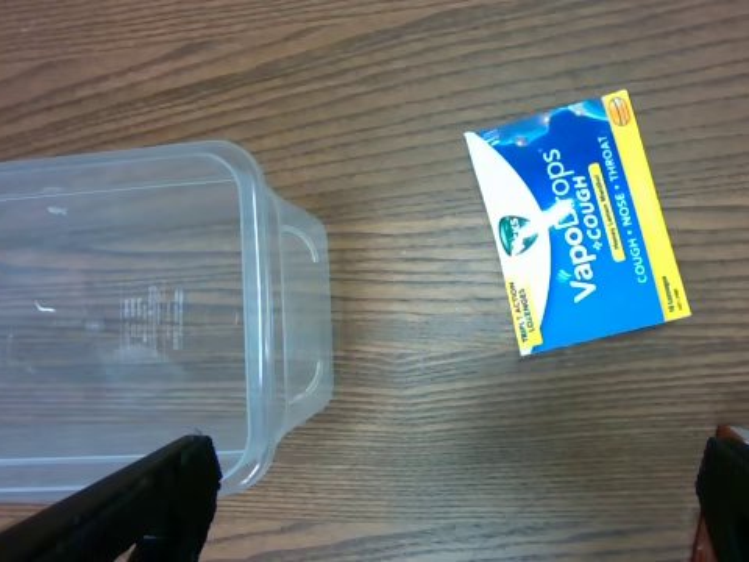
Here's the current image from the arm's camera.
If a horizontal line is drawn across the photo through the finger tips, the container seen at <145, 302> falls above it.
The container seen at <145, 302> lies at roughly 11.8 inches from the camera.
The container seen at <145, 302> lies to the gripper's left.
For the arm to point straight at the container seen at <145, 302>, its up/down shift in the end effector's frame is 2.6 inches down.
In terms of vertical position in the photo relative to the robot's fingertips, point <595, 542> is further down.
